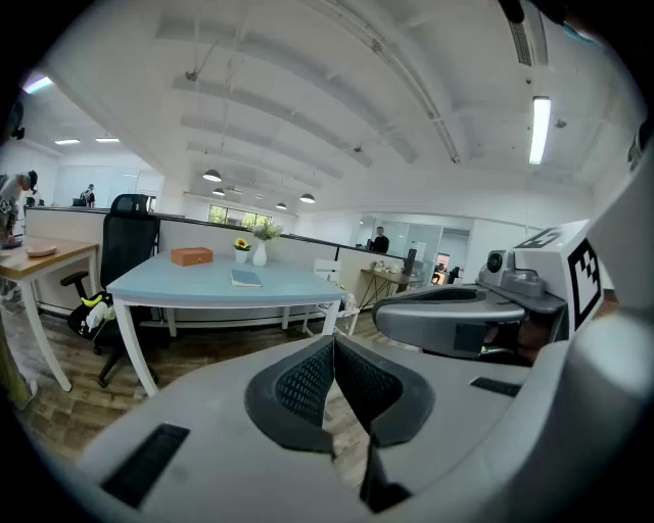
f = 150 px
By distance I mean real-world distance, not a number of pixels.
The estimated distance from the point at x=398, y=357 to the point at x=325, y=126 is 14.3 feet.
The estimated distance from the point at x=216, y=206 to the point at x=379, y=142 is 19.9 feet.
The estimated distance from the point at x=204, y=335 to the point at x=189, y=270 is 2.9 feet.
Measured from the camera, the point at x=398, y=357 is 0.2 feet away.
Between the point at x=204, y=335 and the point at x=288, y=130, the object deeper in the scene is the point at x=288, y=130.
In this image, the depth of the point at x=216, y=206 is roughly 16.7 feet.
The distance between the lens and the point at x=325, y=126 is 9.8 feet.
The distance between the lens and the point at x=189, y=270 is 2.2 feet.
